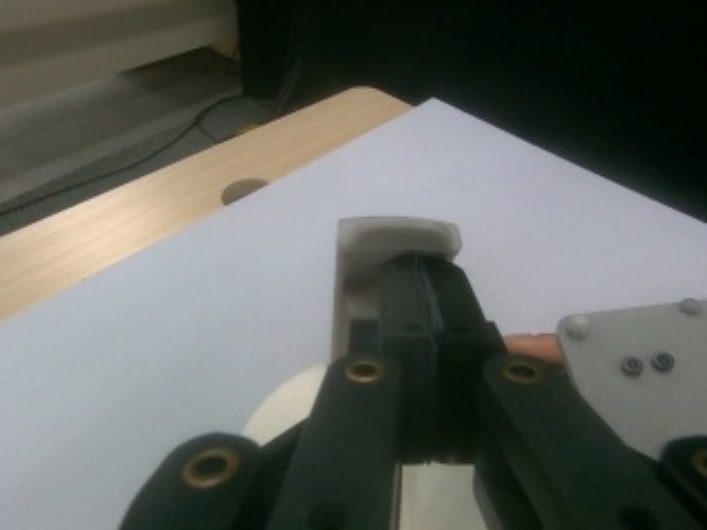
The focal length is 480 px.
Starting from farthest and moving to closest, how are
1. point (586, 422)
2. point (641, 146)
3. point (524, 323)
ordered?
point (641, 146) → point (524, 323) → point (586, 422)

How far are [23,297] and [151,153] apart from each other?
1330 millimetres

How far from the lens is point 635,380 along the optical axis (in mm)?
109

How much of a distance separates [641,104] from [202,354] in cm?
66.3

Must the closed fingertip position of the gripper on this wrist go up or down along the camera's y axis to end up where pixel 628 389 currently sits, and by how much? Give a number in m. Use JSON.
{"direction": "down", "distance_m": 0.021}

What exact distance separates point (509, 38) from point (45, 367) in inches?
30.25

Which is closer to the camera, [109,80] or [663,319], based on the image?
[663,319]

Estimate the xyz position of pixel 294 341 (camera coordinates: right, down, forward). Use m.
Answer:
(-0.036, 0.047, 0.301)

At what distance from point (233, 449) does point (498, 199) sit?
0.396 meters

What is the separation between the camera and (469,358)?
0.080 metres

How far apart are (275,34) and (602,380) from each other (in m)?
1.584

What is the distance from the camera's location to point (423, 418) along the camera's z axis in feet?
0.261

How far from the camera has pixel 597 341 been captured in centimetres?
11.8

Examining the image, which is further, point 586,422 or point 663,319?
point 663,319

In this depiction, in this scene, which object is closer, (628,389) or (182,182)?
(628,389)

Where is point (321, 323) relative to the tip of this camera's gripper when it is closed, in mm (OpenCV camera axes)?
(-34, 30, 198)

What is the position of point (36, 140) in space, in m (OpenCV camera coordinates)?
(-0.999, -0.394, 1.536)

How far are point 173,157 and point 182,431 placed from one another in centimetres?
143.8

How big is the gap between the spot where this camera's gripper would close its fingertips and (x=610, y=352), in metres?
0.052

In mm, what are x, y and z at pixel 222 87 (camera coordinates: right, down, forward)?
(-508, -690, 1873)

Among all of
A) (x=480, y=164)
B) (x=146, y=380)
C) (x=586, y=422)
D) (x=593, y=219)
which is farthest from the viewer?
(x=480, y=164)

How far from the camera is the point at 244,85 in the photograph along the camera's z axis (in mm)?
1727

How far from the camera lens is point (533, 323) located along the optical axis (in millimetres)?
324

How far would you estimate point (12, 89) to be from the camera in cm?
123.0

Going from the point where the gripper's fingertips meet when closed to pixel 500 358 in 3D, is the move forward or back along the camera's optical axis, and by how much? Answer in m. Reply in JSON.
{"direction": "back", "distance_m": 0.038}

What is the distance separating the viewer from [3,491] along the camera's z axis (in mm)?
229

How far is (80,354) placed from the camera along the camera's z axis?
0.282 m
